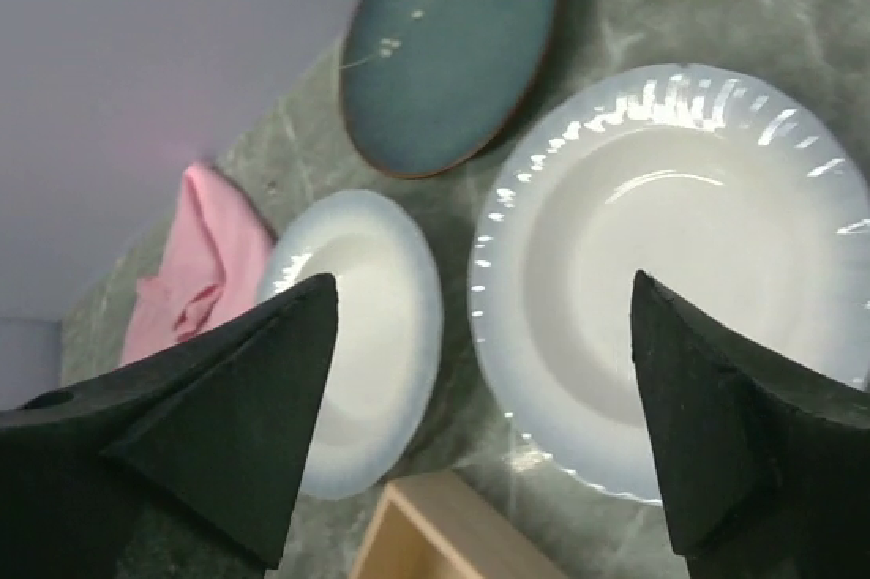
Left/right direction to push the white plate at (689, 175) to the teal plate at (447, 41): left.
Sliding the white plate at (689, 175) over to the teal plate at (447, 41) would move it in the image in this vertical direction: up.
